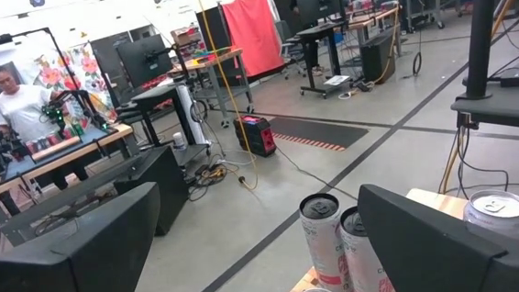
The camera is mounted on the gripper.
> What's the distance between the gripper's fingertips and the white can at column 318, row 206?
32.5 cm
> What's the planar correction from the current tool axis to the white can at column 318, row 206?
right: 10.7 cm and down: 16.4 cm
